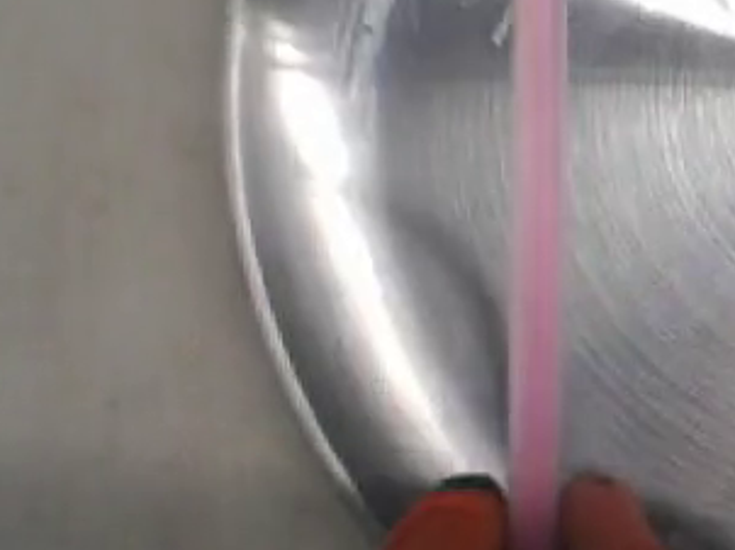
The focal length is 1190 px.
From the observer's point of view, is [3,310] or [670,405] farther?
[3,310]

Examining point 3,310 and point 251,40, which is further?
point 3,310

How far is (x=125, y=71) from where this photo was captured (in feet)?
0.87

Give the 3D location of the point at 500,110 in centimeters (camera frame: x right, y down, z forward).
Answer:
(2.6, -3.3, 23.8)

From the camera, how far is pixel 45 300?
0.27 metres

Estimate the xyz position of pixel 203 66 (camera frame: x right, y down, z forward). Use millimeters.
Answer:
(-34, -44, 258)

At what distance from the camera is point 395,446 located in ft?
0.79

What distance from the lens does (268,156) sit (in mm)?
245

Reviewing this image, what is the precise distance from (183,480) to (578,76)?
0.12 m

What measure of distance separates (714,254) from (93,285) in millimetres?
131

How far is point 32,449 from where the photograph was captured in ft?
0.89

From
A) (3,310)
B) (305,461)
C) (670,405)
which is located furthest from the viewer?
(3,310)

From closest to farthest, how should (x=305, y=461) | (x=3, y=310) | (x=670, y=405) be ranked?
(x=670, y=405) → (x=305, y=461) → (x=3, y=310)

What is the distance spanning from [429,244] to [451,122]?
2.5cm

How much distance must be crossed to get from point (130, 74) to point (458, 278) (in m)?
0.08

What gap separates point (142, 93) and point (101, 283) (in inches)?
1.63

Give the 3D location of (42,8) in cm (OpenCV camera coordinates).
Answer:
(-6.9, -5.8, 27.0)

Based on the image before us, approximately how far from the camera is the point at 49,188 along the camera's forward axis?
0.27 m

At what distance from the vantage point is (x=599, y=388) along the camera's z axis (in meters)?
0.23

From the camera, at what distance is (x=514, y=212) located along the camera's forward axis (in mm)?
237

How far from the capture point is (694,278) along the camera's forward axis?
22.6 cm

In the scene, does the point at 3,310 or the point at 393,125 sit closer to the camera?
the point at 393,125
